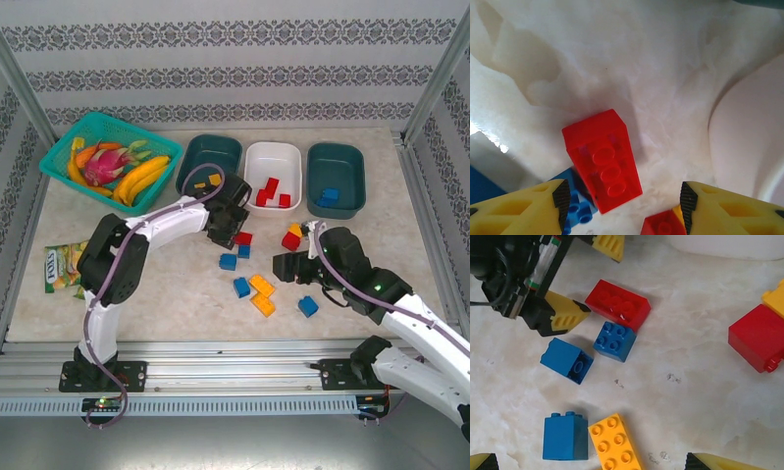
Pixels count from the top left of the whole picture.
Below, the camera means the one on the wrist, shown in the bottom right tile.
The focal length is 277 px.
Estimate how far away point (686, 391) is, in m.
0.250
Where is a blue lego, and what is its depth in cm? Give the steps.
Location: (565, 436)
Endpoints: (565, 412), (565, 460)
Size in the image = 460 - 412 = 48 px
True size ≈ 4.2 cm
Depth = focal length * true size / size in the image = 277 * 4.2 / 48 = 24.2 cm
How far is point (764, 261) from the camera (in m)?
0.261
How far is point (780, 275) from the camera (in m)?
0.250
